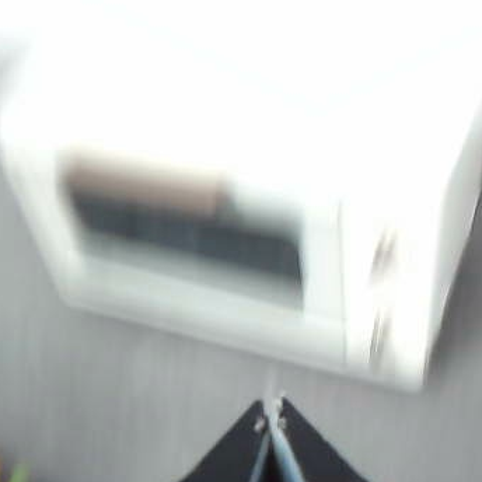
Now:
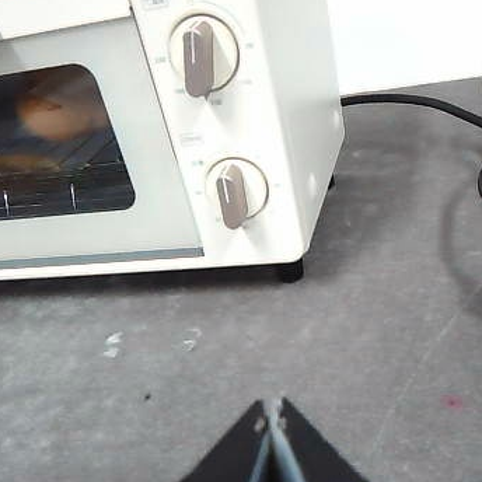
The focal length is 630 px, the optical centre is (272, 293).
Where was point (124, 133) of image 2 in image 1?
[309, 277]
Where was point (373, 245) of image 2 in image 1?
[475, 357]
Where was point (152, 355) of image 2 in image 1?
hidden
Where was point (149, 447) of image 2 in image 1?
out of view
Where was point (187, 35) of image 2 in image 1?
[378, 253]
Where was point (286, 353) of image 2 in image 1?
[397, 455]
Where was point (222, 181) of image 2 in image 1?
[377, 335]
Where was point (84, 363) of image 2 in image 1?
hidden
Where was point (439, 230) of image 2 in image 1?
out of view
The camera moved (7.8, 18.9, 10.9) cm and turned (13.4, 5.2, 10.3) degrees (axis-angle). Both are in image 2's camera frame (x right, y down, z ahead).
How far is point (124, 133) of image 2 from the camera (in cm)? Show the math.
Match in image 1: (309, 277)
Lens distortion: small
Corrected for the turn = (309, 277) rotated by (-13.4, -5.2, -10.3) degrees = (262, 424)
Parallax in y = 424 − 133 = 291 px
Pixels from centre = 424 − 293 = 131 px
Depth = (focal length × move down − pixels from centre × move ahead) ÷ parallax = (630 × 18.9 − 131 × 10.9) ÷ 291 = (11907 − 1427.9) ÷ 291 = 10479.1 ÷ 291 = 36.0 cm
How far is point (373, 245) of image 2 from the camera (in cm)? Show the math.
Match in image 1: (475, 357)
Lens distortion: small
Corrected for the turn = (475, 357) rotated by (-13.4, -5.2, -10.3) degrees = (443, 474)
Parallax in y = 474 − 245 = 229 px
Pixels from centre = 474 − 293 = 181 px
Depth = (focal length × move down − pixels from centre × move ahead) ÷ parallax = (630 × 18.9 − 181 × 10.9) ÷ 229 = (11907 − 1972.9) ÷ 229 = 9934.1 ÷ 229 = 43.4 cm
